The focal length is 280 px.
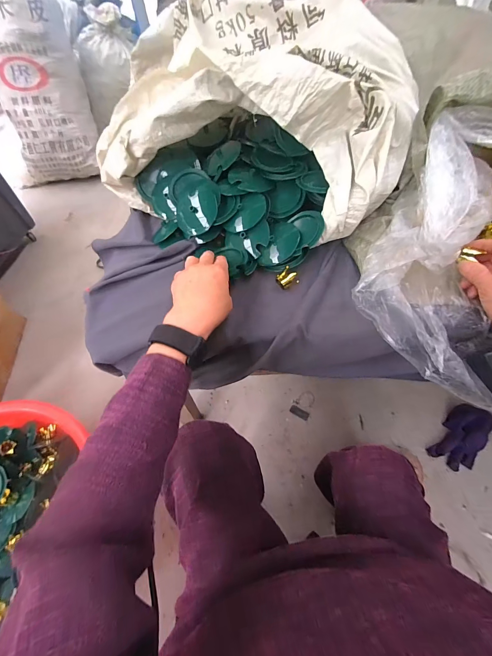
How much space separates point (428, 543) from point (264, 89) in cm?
58.9

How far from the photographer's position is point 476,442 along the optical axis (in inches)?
28.05

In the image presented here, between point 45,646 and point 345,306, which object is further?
point 345,306

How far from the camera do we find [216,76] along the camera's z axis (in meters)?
0.368

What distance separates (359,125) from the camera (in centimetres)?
39.3

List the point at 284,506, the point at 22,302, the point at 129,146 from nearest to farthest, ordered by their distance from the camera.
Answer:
the point at 129,146
the point at 284,506
the point at 22,302

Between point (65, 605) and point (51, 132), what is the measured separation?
1908 mm

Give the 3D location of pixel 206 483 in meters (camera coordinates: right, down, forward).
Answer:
(-0.050, 0.190, 0.364)

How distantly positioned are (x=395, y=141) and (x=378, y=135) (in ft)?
0.149

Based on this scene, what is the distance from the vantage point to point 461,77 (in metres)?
0.317

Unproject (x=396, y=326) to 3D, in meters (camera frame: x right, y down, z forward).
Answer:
(0.190, -0.004, 0.366)

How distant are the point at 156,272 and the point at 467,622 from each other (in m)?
0.484

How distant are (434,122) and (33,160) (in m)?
1.912

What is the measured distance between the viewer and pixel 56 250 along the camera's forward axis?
4.180 feet

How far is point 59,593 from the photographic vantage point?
0.182 metres

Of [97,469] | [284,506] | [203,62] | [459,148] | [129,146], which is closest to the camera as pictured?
[97,469]

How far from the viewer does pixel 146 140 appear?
1.348 ft

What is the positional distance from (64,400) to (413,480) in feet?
2.891

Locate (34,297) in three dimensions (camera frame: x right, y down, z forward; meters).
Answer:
(-0.838, -0.125, 1.089)

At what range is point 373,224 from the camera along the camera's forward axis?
418mm

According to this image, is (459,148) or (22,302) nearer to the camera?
(459,148)

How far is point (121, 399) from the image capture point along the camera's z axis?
271mm

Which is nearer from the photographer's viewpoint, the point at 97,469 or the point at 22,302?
the point at 97,469
